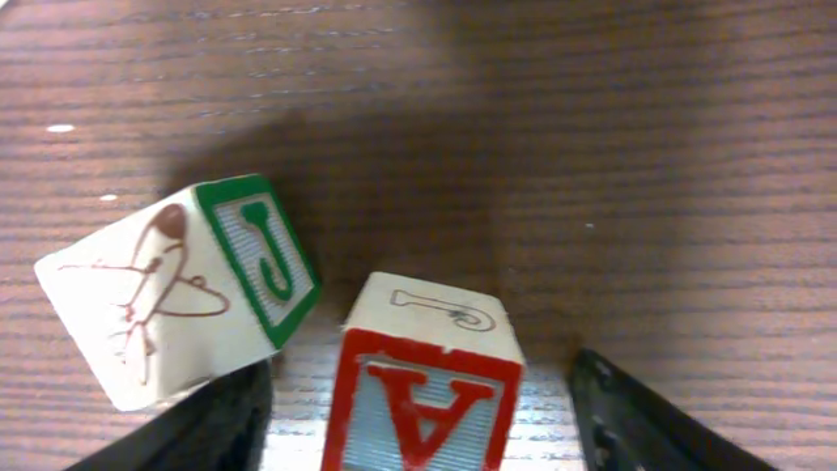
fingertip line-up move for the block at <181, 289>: 0.036 meters to the left, then 0.036 meters up
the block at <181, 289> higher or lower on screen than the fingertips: higher
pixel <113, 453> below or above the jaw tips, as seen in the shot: below
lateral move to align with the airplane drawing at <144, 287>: 0.042 meters to the left
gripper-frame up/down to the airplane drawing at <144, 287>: 0.036 meters up
